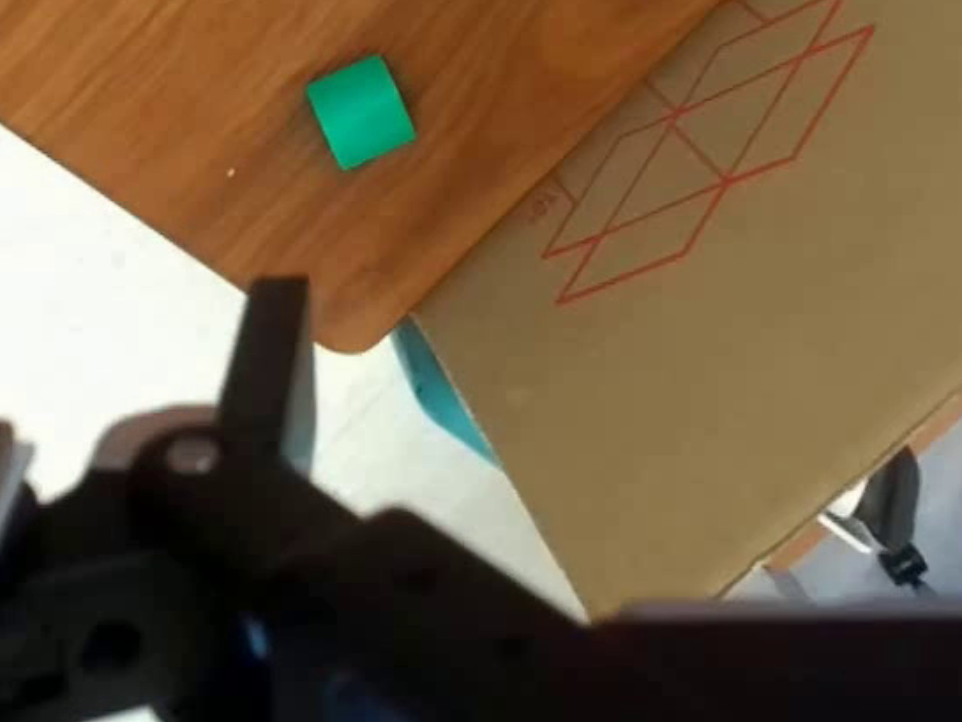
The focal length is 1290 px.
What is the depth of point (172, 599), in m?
0.11
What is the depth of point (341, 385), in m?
1.47
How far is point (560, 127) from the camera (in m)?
0.49
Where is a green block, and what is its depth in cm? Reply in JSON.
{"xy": [352, 96], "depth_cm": 44.9}
